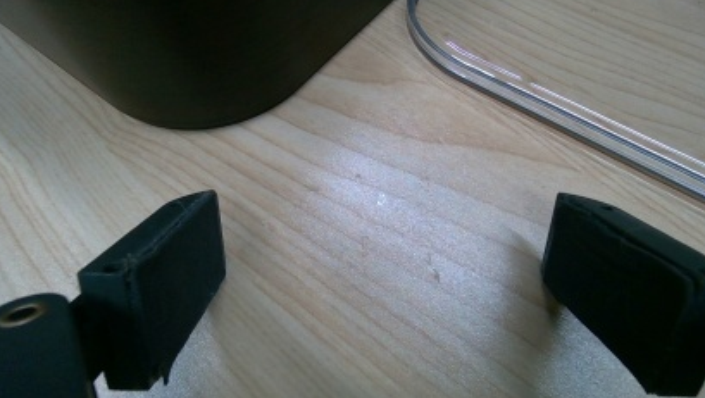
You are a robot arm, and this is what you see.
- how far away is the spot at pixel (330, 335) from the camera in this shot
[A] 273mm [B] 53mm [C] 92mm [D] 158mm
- C
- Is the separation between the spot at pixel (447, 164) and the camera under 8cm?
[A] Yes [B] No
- B
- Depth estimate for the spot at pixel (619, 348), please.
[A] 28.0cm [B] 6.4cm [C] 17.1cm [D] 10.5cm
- B
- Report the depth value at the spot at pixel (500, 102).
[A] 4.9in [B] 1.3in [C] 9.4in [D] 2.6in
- A
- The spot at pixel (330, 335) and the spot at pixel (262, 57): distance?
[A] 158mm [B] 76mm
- B
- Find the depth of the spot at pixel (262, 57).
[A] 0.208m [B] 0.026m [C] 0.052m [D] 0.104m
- D
